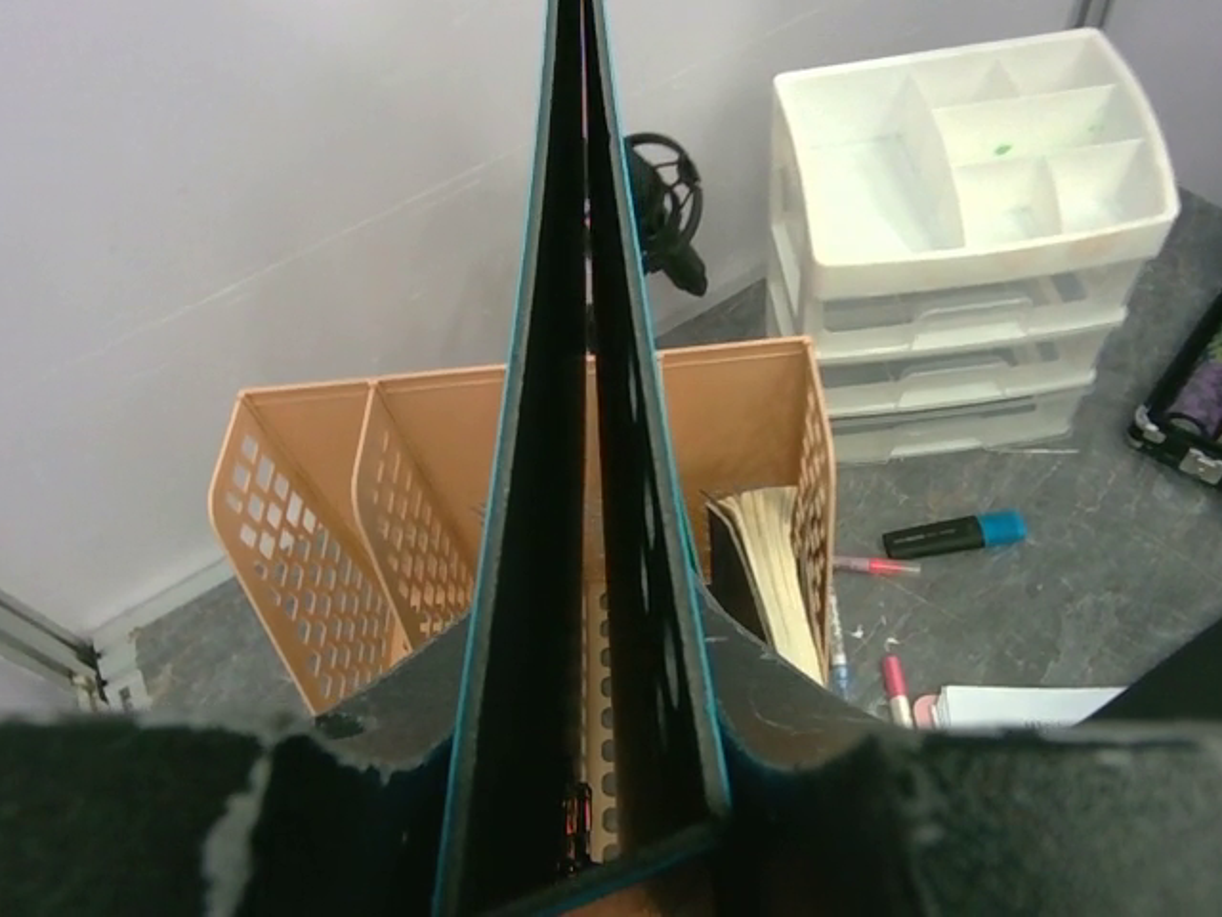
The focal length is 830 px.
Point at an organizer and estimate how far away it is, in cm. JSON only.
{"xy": [974, 176], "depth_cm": 54.9}
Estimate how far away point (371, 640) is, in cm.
62.2
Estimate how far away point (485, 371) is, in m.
0.462
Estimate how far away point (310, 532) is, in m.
0.541
